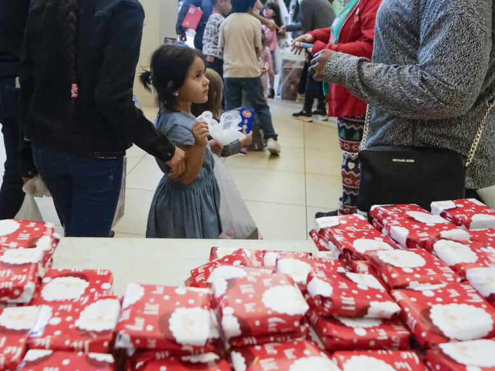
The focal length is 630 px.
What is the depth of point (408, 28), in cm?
123.1
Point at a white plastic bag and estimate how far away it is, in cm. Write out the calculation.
Location: (232, 207)
Endpoints: (216, 158), (243, 238)
Size in the image = sqrt((243 - 216)^2 + (238 - 158)^2) = 84 px
Actual size ≈ 24.2 cm
Depth = focal length * actual size / size in the image = 630 * 24.2 / 84 = 181.5 cm
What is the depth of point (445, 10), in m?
1.13
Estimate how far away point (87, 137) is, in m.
1.49
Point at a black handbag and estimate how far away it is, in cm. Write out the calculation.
Location: (413, 172)
Endpoints: (361, 187), (474, 157)
Size in the image = sqrt((474 - 361)^2 + (187 - 157)^2) = 117 px
Actual size ≈ 22.9 cm
Depth = focal length * actual size / size in the image = 630 * 22.9 / 117 = 123.3 cm
